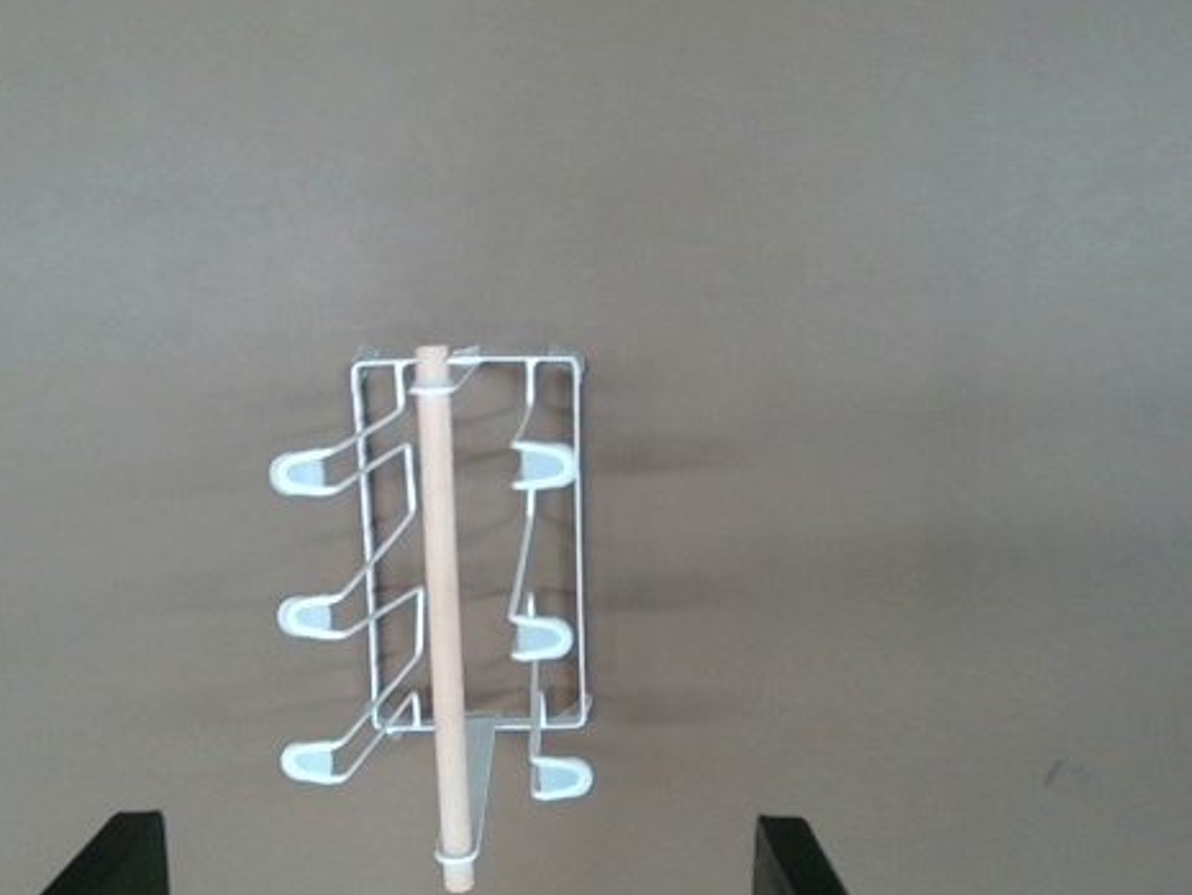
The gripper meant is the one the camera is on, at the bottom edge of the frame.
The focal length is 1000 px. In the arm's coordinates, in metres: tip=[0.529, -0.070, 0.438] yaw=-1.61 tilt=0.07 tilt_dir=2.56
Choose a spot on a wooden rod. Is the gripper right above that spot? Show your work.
Wooden rod: at (431, 360)
Spot straight below the gripper: (532, 497)
Gap right in the image ~ -0.035 m
Gap up in the image ~ 0.083 m
Image right, in the arm's axes = (cos(yaw), sin(yaw)) = (cos(-1.61), sin(-1.61)) = (-0.039, -0.999)
Image up, in the arm's axes = (-sin(yaw), cos(yaw)) = (0.999, -0.039)
Move = gap right * image right + gap up * image up = -0.035 * (-0.039, -0.999) + 0.083 * (0.999, -0.039) = (0.084, 0.032) m
Target = tip + move = (0.529, -0.070) + (0.084, 0.032) = (0.613, -0.038) m
Distance to move = sqrt(0.084**2 + 0.032**2) = 0.090 m
Lined up (within 0.02 m)? 0.090 >= 0.02, so no
